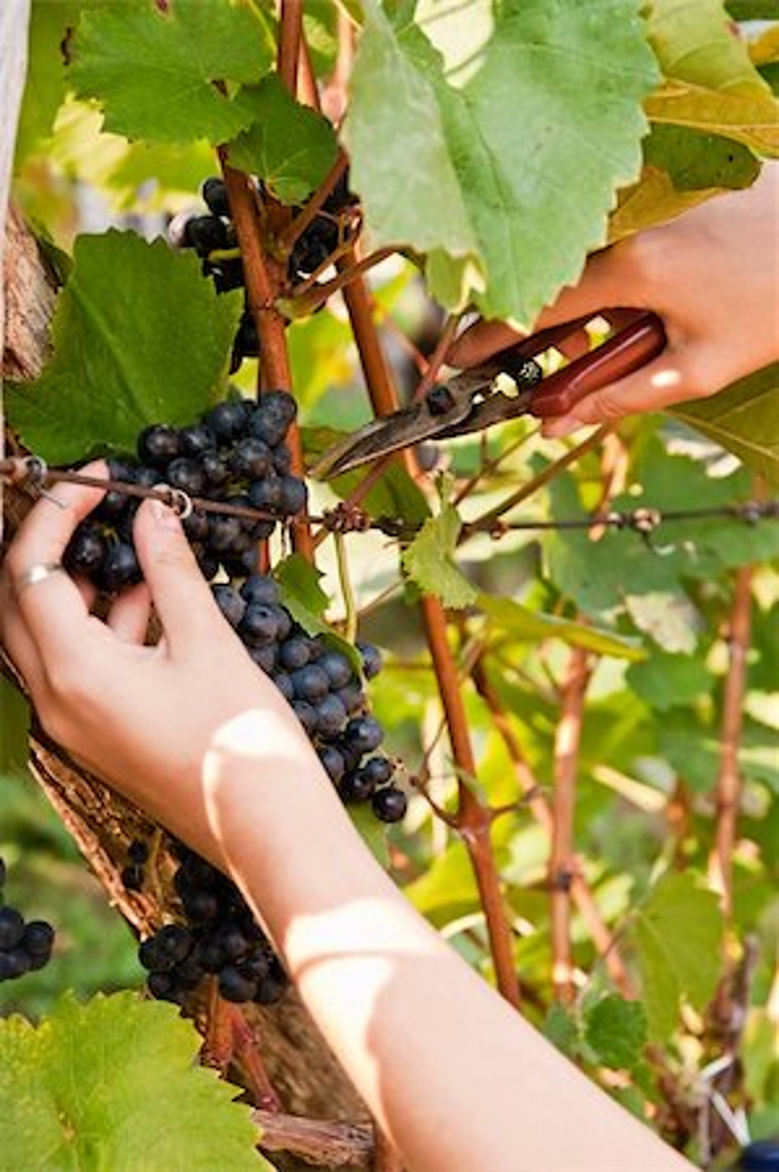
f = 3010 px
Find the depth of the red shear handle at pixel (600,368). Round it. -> 1.4 m
